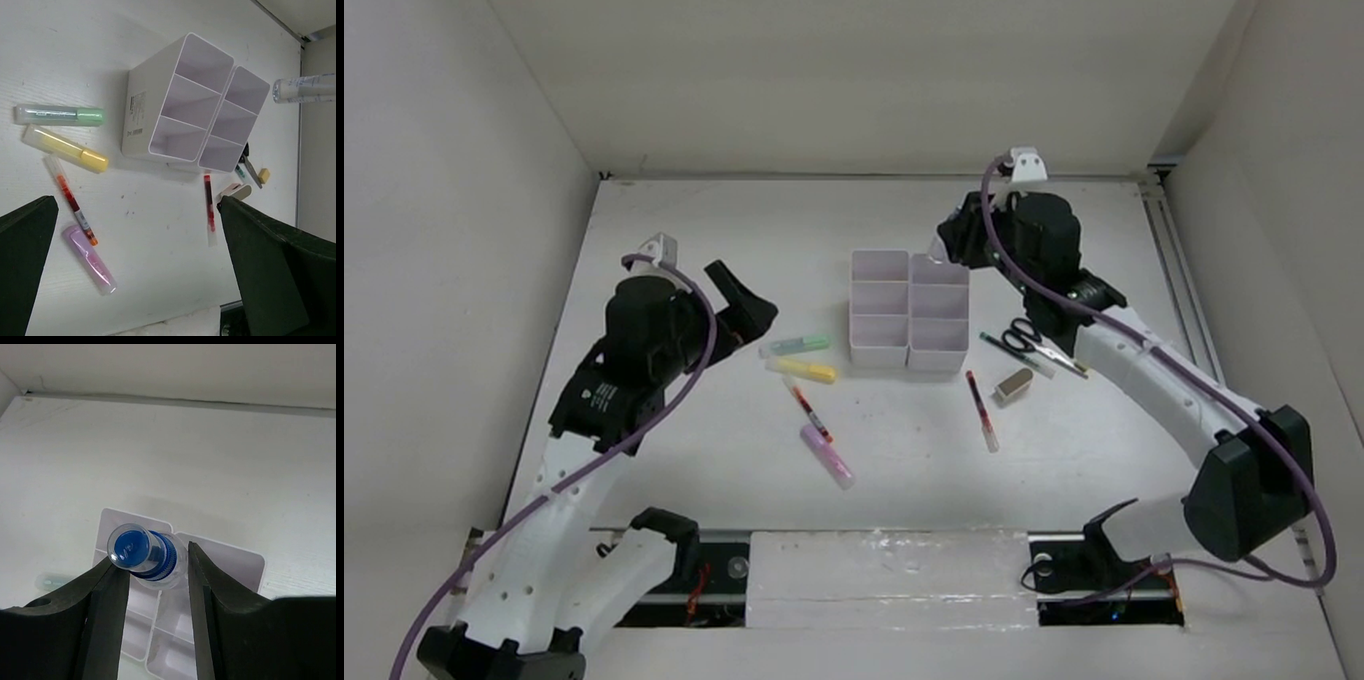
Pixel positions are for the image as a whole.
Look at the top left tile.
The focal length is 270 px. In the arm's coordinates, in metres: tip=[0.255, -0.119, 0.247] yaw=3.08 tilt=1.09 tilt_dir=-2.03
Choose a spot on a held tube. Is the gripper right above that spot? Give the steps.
Held tube: at (308, 88)
Going straight down, the gripper lands at: (30, 196)
Error right in the image ≈ 0.269 m
Error up in the image ≈ 0.129 m
Image right, in the arm's axes = (cos(yaw), sin(yaw)) = (cos(3.08), sin(3.08)) = (-0.998, 0.062)
Image up, in the arm's axes = (-sin(yaw), cos(yaw)) = (-0.062, -0.998)
Move = error right × image right + error up × image up = 0.269 × (-0.998, 0.062) + 0.129 × (-0.062, -0.998) = (-0.276, -0.112) m
Goal = tip + move = (0.255, -0.119) + (-0.276, -0.112) = (-0.021, -0.231) m
Length of the move = √((-0.276)² + (-0.112)²) = 0.298 m
Lined up (within 0.02 m)? 0.298 ≥ 0.02, so no
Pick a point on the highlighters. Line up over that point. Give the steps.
Highlighters: at (65, 147)
Going straight down, the gripper lands at: (30, 196)
Error right in the image ≈ 0.038 m
Error up in the image ≈ 0.062 m
Image right, in the arm's axes = (cos(yaw), sin(yaw)) = (cos(3.08), sin(3.08)) = (-0.998, 0.062)
Image up, in the arm's axes = (-sin(yaw), cos(yaw)) = (-0.062, -0.998)
Move = error right × image right + error up × image up = 0.038 × (-0.998, 0.062) + 0.062 × (-0.062, -0.998) = (-0.042, -0.060) m
Goal = tip + move = (0.255, -0.119) + (-0.042, -0.060) = (0.213, -0.179) m
Length of the move = √((-0.042)² + (-0.060)²) = 0.073 m
Lined up before moving (within 0.02 m)? 0.073 ≥ 0.02, so no
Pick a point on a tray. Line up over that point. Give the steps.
Tray: at (134, 115)
Going straight down, the gripper lands at: (30, 196)
Error right in the image ≈ 0.134 m
Error up in the image ≈ 0.114 m
Image right, in the arm's axes = (cos(yaw), sin(yaw)) = (cos(3.08), sin(3.08)) = (-0.998, 0.062)
Image up, in the arm's axes = (-sin(yaw), cos(yaw)) = (-0.062, -0.998)
Move = error right × image right + error up × image up = 0.134 × (-0.998, 0.062) + 0.114 × (-0.062, -0.998) = (-0.141, -0.105) m
Goal = tip + move = (0.255, -0.119) + (-0.141, -0.105) = (0.114, -0.224) m
Length of the move = √((-0.141)² + (-0.105)²) = 0.176 m
Lined up before moving (within 0.02 m)? 0.176 ≥ 0.02, so no
